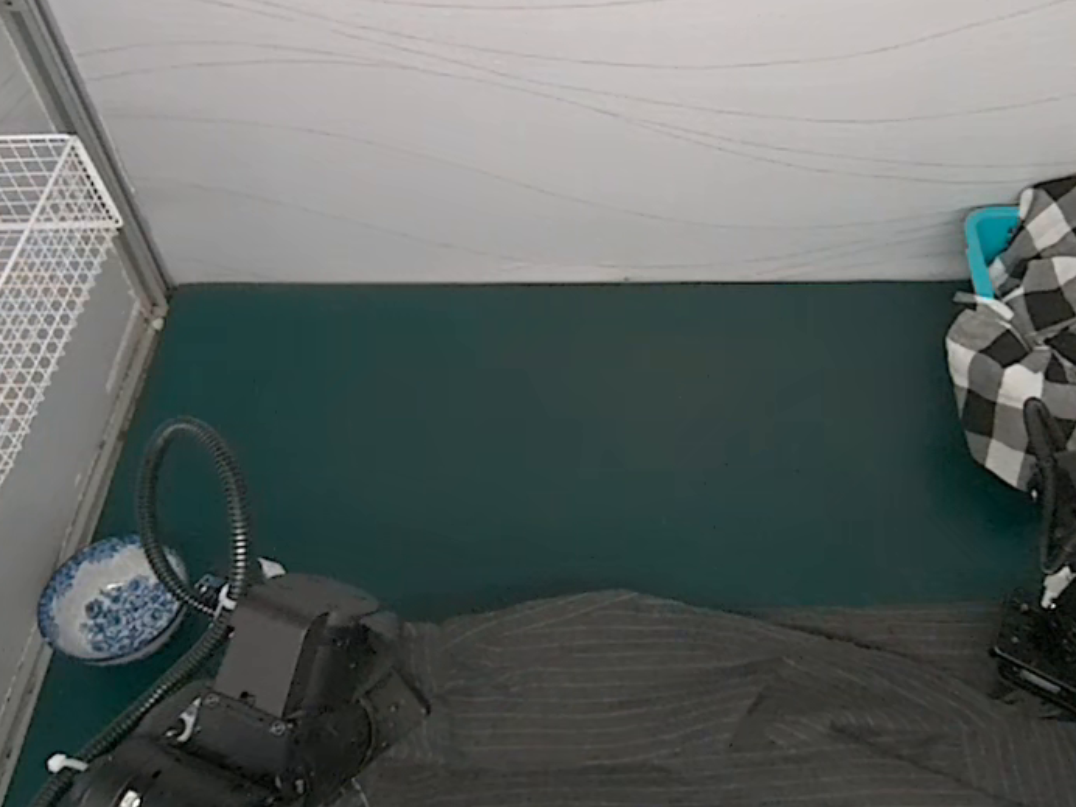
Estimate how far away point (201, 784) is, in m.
0.495
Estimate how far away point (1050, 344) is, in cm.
106.8
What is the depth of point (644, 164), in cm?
116.9
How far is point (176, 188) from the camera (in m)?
1.171
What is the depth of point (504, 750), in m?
0.821
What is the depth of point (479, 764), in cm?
79.6
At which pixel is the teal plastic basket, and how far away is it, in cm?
(988, 234), 116.8 cm
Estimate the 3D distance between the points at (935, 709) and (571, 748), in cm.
29.1
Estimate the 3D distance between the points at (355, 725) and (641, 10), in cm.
67.2
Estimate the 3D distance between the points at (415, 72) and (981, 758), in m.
0.783
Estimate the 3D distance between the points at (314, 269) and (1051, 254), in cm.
77.3
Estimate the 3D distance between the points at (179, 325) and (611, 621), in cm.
65.6
